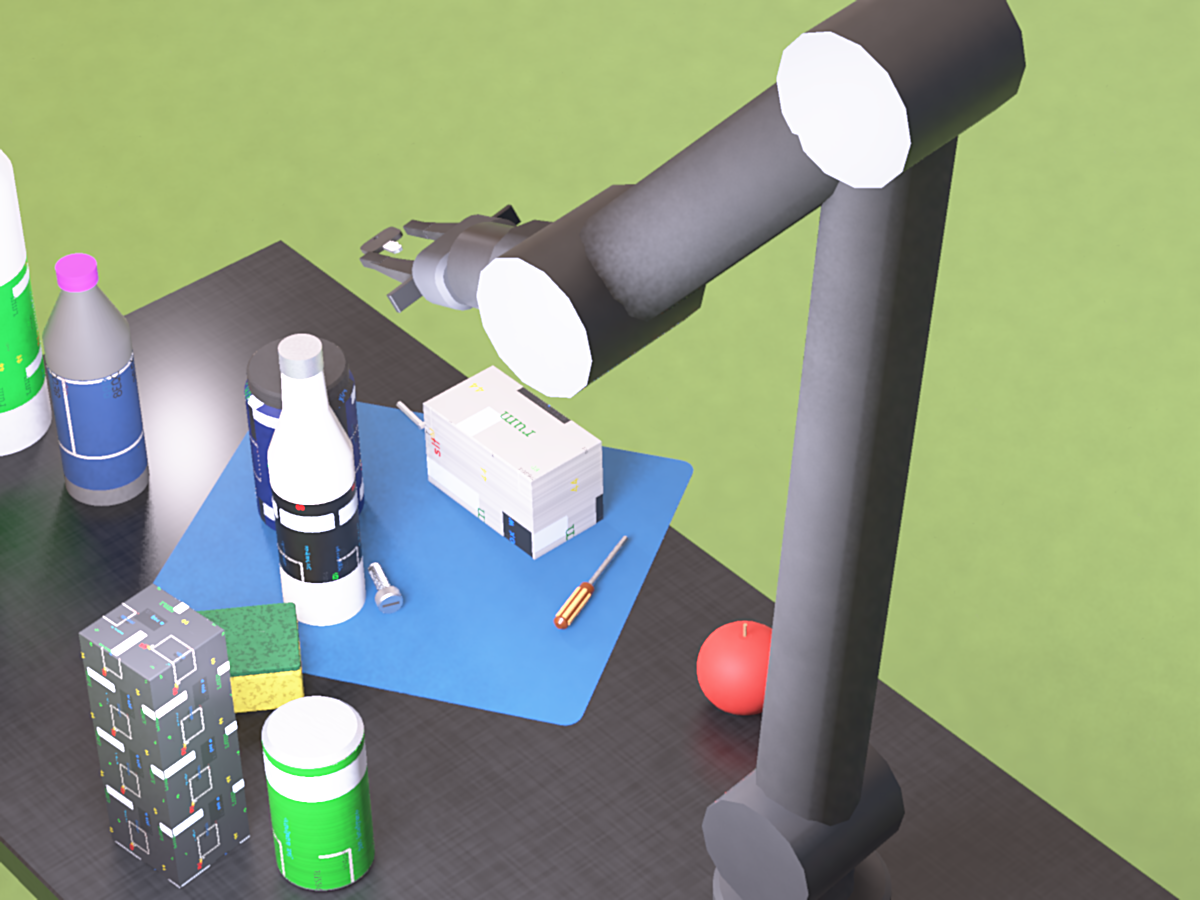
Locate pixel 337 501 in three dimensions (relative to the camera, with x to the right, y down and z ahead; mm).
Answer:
(-185, 36, 2364)

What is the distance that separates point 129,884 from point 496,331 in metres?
0.553

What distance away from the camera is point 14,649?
2418 millimetres

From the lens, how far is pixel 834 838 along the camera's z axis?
2.098 meters

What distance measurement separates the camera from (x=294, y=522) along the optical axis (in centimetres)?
237.2

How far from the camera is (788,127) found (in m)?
1.752

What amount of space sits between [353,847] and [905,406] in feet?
1.822

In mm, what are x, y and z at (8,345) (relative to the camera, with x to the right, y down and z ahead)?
(-447, -79, 2535)

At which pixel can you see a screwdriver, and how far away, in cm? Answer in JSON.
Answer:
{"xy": [583, 592], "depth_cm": 243.4}

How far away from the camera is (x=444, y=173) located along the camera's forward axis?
401.8cm

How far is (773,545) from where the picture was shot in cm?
347.7

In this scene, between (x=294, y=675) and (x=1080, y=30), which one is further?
(x=1080, y=30)

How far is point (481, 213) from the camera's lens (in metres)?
3.952

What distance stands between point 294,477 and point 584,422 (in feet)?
4.311

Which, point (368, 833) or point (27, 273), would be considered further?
point (27, 273)

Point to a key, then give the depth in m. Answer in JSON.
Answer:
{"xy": [384, 241], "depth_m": 2.155}

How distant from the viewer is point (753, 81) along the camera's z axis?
4160 millimetres

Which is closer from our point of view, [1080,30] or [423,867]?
[423,867]

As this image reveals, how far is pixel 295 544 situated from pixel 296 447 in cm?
8.5
